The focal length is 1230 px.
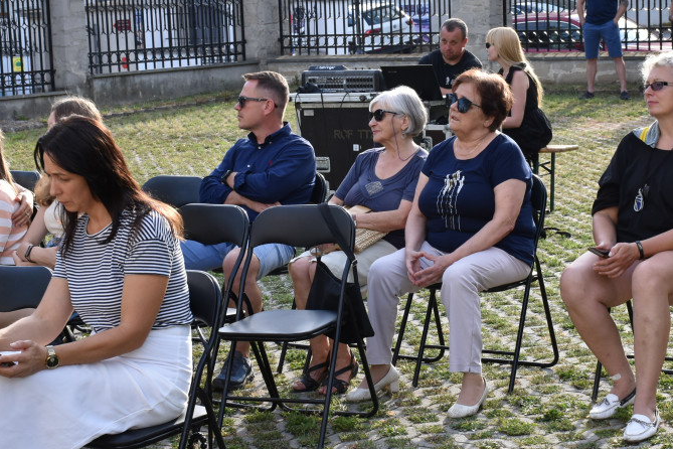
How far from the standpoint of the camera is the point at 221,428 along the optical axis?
5813mm

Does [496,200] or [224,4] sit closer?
[496,200]

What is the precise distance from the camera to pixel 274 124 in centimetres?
716

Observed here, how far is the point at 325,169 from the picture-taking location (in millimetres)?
10235

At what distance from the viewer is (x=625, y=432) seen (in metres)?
5.32

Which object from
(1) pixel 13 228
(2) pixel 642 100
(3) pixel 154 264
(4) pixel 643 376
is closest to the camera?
(3) pixel 154 264

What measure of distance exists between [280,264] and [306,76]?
12.4ft

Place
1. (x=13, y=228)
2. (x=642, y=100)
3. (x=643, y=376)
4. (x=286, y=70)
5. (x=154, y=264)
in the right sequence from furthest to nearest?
(x=286, y=70) → (x=642, y=100) → (x=13, y=228) → (x=643, y=376) → (x=154, y=264)

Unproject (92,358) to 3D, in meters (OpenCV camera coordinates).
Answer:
(-0.85, 0.47, 4.29)

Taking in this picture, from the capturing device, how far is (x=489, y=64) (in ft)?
62.6

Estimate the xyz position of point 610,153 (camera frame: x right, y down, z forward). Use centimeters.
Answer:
(297, -77, 1325)

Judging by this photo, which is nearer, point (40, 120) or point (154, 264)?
point (154, 264)

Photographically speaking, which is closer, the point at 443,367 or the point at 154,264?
the point at 154,264

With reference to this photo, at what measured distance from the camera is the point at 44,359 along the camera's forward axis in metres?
4.15

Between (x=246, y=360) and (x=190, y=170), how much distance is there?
6707mm

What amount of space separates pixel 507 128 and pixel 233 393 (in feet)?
12.2

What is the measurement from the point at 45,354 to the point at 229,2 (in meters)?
18.4

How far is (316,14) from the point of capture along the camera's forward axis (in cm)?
2188

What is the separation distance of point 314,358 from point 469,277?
1.09m

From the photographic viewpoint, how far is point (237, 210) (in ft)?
20.1

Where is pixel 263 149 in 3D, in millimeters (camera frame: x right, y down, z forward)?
(-429, -439, 7188)

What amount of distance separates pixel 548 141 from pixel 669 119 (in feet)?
11.5

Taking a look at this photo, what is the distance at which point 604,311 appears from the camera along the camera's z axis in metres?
5.73
